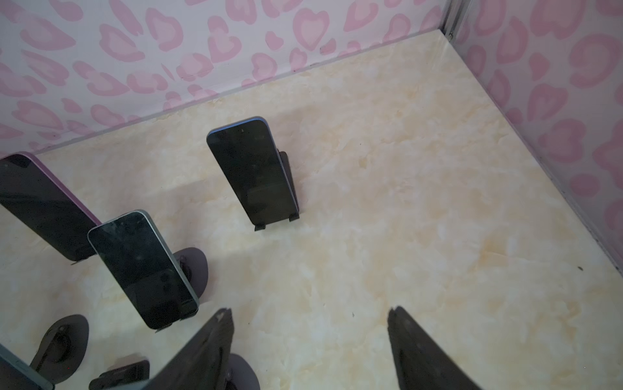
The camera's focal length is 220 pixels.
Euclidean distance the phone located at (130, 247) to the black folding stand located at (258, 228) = 15.4 cm
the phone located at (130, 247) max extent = 14.4 cm
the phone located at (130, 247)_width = 7.5 cm
